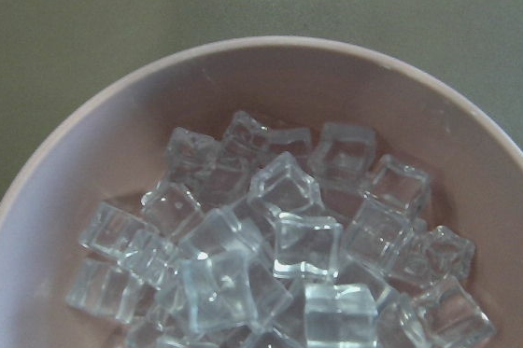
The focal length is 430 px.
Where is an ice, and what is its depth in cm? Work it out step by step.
Position in the image: (457, 324)
Edge pixels: (432, 287), (471, 346)
Size in pixels = sqrt((471 - 432)^2 + (346 - 287)^2) = 71 px
Real size ≈ 2.8 cm
Depth = focal length * real size / size in pixels = 430 * 2.8 / 71 = 17.0 cm
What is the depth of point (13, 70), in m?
0.249
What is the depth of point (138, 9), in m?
0.249
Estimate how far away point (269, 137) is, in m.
0.194
